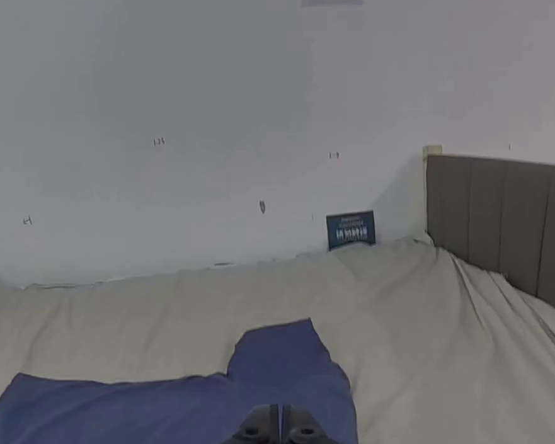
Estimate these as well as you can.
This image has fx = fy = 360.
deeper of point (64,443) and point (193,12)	Point (193,12).
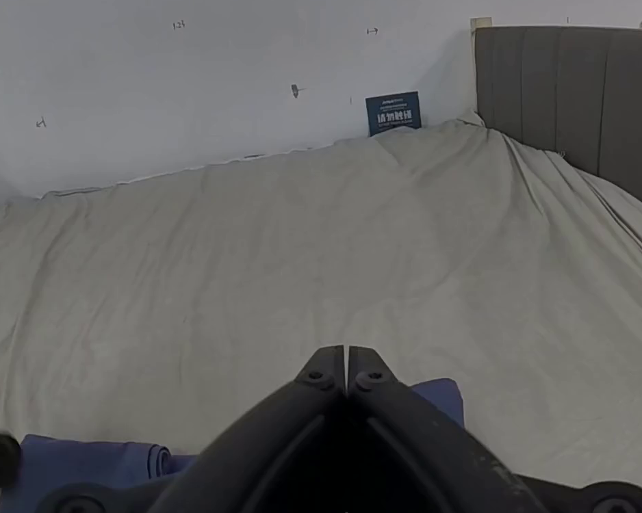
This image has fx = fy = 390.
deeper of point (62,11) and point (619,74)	Point (62,11).
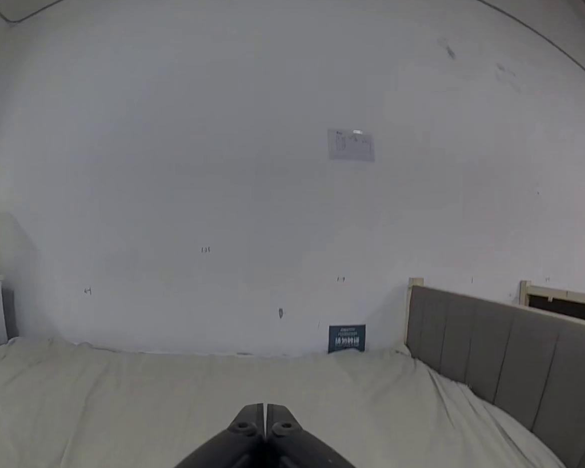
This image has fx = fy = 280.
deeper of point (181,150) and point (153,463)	Point (181,150).
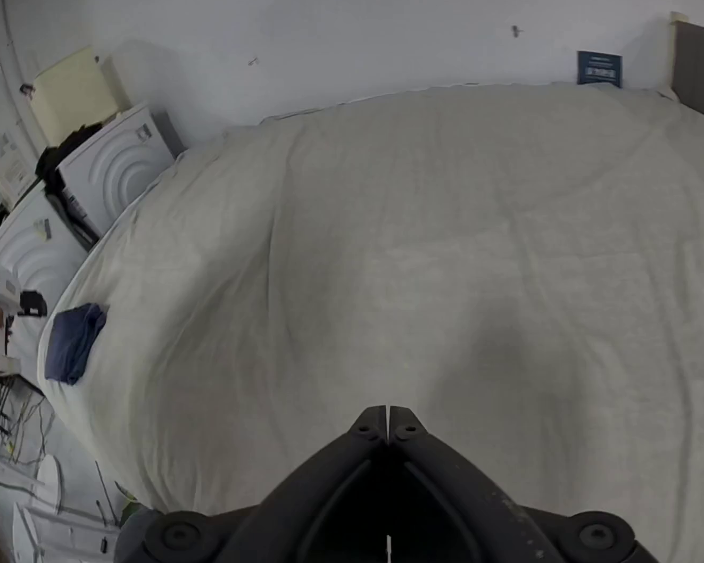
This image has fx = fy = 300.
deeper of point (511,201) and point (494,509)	Point (511,201).
